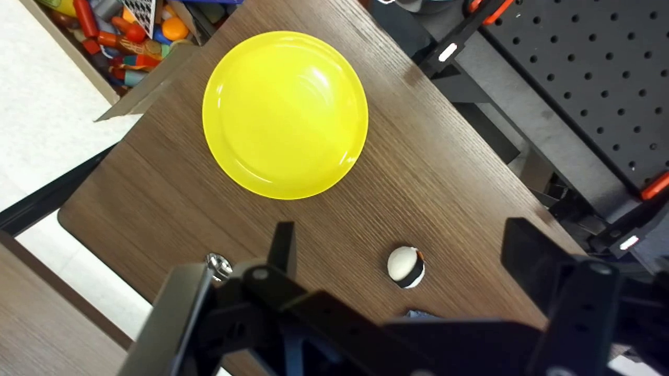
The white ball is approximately 4.5 centimeters in width.
